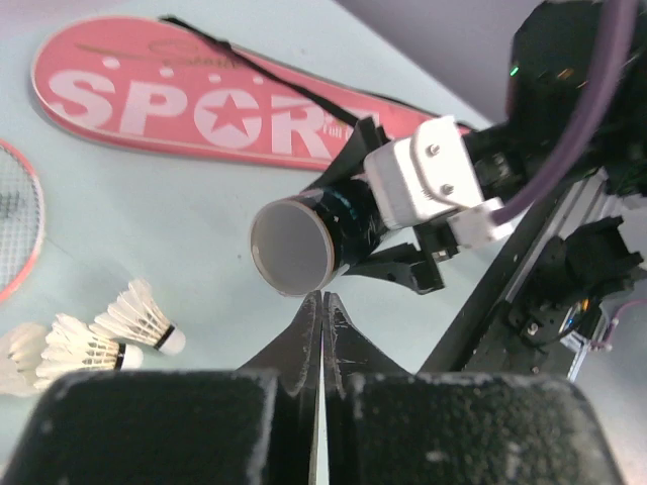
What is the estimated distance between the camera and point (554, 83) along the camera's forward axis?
18.3 centimetres

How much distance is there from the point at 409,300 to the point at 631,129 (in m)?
0.309

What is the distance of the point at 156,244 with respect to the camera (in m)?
0.428

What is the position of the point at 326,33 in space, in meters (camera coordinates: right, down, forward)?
(-0.002, -0.348, 0.646)

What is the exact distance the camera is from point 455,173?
0.535ft

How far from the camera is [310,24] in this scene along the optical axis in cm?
64.5

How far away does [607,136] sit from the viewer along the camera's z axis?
0.217m

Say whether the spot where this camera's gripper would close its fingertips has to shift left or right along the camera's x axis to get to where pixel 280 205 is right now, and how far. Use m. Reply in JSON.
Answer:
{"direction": "left", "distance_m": 0.025}

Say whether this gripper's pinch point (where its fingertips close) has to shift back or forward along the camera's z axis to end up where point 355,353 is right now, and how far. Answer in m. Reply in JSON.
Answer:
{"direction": "back", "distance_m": 0.062}

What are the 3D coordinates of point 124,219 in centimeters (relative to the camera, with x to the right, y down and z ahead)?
(-22.1, -2.8, 43.0)

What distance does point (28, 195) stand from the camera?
41.2 cm

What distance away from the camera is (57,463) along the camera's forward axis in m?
0.030

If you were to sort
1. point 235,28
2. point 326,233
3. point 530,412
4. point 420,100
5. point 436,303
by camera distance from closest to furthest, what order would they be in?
point 530,412, point 326,233, point 436,303, point 235,28, point 420,100

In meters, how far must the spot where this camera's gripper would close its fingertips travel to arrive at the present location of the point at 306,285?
0.087

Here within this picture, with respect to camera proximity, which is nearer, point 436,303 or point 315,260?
point 315,260

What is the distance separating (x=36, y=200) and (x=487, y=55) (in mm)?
738

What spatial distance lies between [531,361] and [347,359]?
488mm

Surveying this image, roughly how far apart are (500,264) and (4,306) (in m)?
0.571

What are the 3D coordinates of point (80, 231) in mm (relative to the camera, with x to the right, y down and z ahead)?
(-259, -14, 411)

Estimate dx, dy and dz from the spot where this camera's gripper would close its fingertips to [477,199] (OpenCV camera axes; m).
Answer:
(0.066, -0.037, 0.017)

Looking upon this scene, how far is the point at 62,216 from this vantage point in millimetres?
413

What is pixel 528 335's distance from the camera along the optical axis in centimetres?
49.0

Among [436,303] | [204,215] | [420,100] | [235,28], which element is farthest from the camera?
[420,100]

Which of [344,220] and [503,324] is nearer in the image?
[344,220]

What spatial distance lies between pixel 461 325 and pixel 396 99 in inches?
14.01

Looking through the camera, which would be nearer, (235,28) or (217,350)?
(217,350)

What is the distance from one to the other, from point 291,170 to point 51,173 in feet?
0.889
